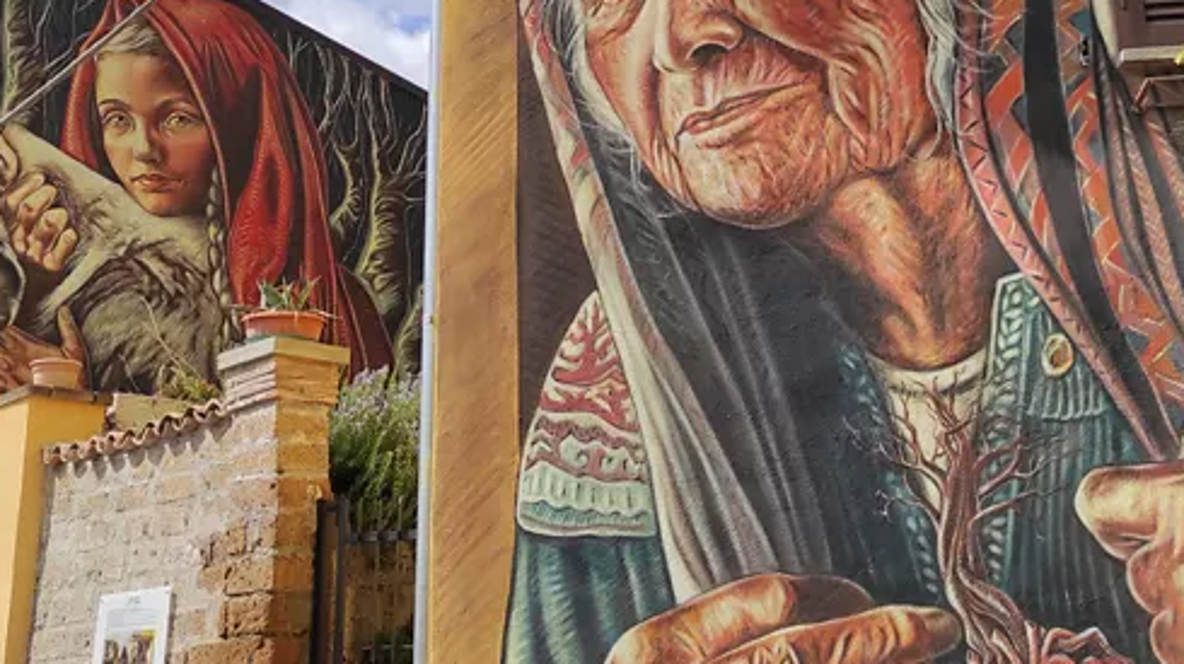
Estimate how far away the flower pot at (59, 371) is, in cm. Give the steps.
Edges: (29, 373), (82, 373)
True size: about 31.6 cm
Size in pixels = 82 - 29 = 53 px
Focal length: about 1490 px
Depth = focal length * true size / size in pixels = 1490 * 31.6 / 53 = 888.4 cm
